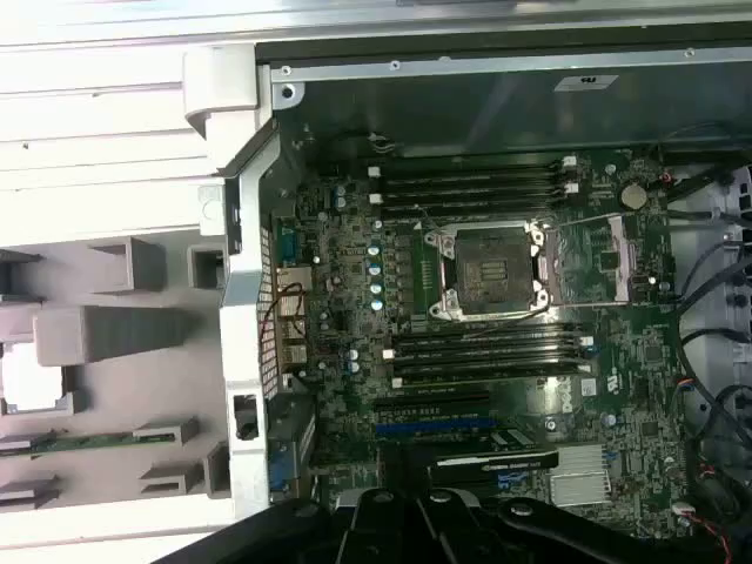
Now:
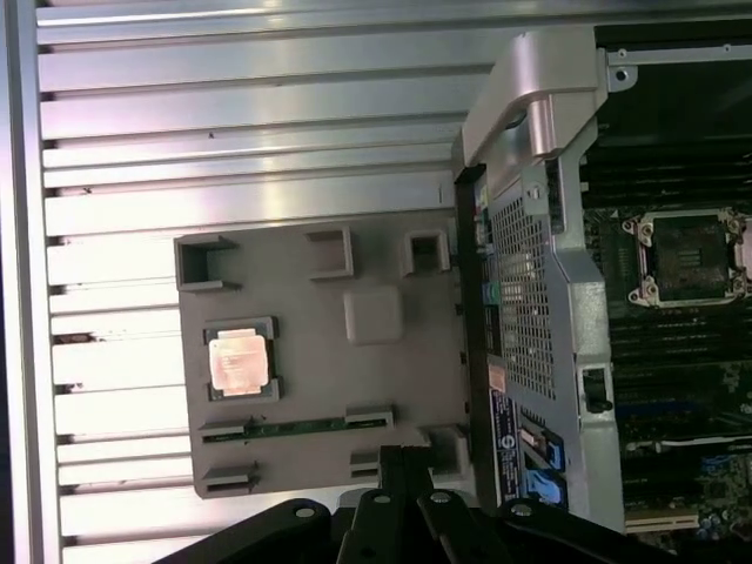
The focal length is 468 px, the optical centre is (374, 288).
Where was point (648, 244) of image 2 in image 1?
[450, 257]
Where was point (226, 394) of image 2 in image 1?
[20, 408]
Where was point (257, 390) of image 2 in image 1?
[51, 404]
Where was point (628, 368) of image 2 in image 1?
[429, 383]
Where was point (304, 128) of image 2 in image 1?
[114, 140]
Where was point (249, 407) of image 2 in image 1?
[48, 420]
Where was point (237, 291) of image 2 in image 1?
[42, 304]
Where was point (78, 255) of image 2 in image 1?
out of view
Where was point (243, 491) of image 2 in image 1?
[28, 507]
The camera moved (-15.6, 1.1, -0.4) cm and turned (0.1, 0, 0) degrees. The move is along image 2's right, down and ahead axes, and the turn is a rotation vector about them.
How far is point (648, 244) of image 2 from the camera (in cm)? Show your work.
In image 1: (450, 257)
Lens distortion: small
Corrected for the turn = (450, 257) rotated by (-0.1, 0, 0) degrees = (450, 258)
Parallax in x = 450 − 648 = -198 px
Pixels from centre = 450 − 374 = 76 px
Depth = (focal length × move right − pixels from centre × move ahead) ÷ parallax = (468 × (-15.6) − 76 × (-0.4)) ÷ (-198) = (-7300.8 − (-30.4)) ÷ (-198) = -7270.4 ÷ (-198) = 36.7 cm
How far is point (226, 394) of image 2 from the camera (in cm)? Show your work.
In image 1: (20, 408)
Lens distortion: small
Corrected for the turn = (20, 408) rotated by (-0.1, 0, 0) degrees = (20, 409)
Parallax in x = 20 − 226 = -206 px
Pixels from centre = 20 − 374 = -354 px
Depth = (focal length × move right − pixels from centre × move ahead) ÷ parallax = (468 × (-15.6) − (-354) × (-0.4)) ÷ (-206) = (-7300.8 − 141.6) ÷ (-206) = -7442.4 ÷ (-206) = 36.1 cm
